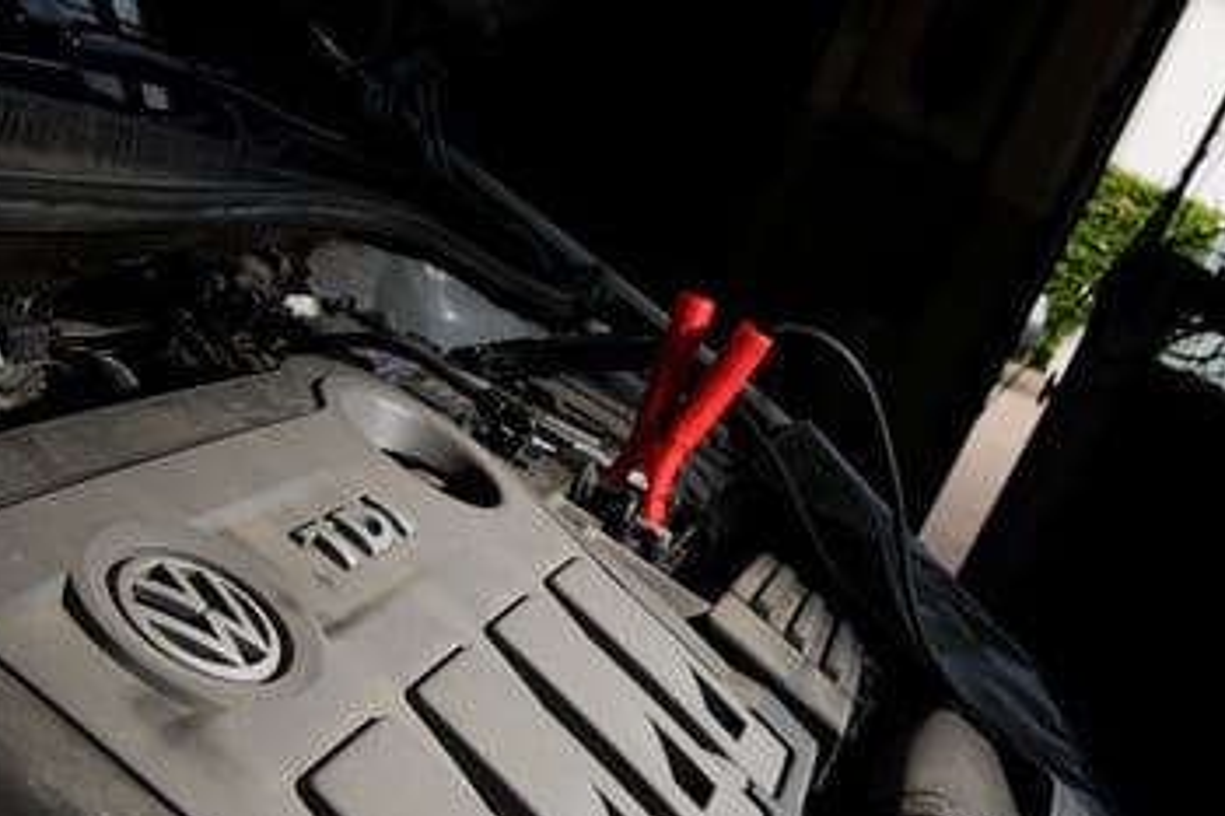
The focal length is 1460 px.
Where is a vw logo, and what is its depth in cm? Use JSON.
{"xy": [201, 618], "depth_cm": 55.1}
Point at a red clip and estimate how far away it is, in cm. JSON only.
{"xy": [684, 411], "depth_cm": 86.9}
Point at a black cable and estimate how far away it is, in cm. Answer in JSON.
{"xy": [890, 478], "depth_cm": 91.1}
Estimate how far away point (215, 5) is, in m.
1.093
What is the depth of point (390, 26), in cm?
118.4
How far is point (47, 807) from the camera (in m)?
0.475
